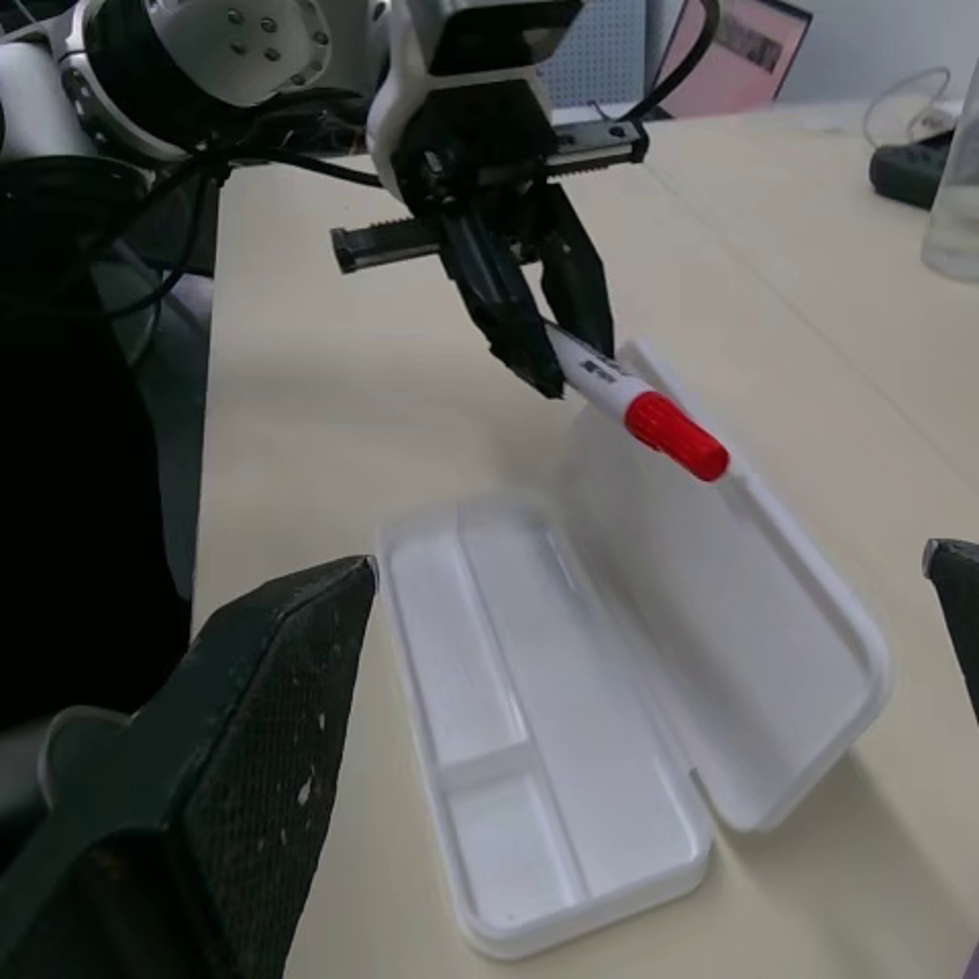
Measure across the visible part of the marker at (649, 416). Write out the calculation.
Real span ≈ 6.4 cm
Opposite edges: (557, 355), (727, 468)
Apparent span = √((727 - 557)² + (468 - 355)²) = 204 px
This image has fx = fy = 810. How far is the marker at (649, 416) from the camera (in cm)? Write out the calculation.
Depth = focal length × real span / apparent span = 810 × 6.4 / 204 = 25.4 cm
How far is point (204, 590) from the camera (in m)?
0.356
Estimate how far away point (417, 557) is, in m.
0.373
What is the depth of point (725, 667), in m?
0.278
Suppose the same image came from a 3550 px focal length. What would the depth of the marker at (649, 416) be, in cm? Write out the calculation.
Depth = focal length × real span / apparent span = 3550 × 6.4 / 204 = 111.4 cm
